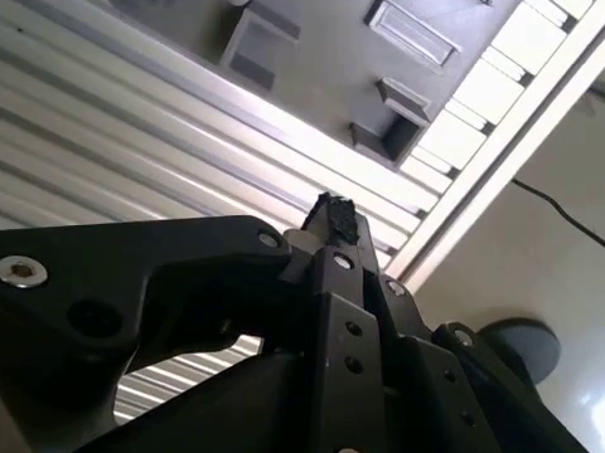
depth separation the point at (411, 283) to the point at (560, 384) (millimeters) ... 1181
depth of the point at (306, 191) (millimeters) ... 375
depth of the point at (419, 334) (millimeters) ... 107
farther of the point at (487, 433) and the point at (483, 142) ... point at (483, 142)
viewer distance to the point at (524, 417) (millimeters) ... 92
